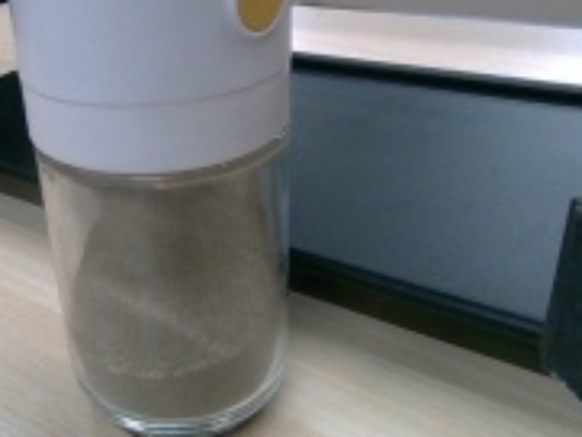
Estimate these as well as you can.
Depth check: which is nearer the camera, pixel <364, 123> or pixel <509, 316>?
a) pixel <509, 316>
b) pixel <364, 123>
a
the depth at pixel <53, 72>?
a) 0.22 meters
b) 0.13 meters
b
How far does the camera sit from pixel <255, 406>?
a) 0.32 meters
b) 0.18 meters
b
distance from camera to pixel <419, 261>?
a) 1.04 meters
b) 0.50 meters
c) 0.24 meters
c
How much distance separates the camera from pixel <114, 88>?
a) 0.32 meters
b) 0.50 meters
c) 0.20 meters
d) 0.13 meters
d
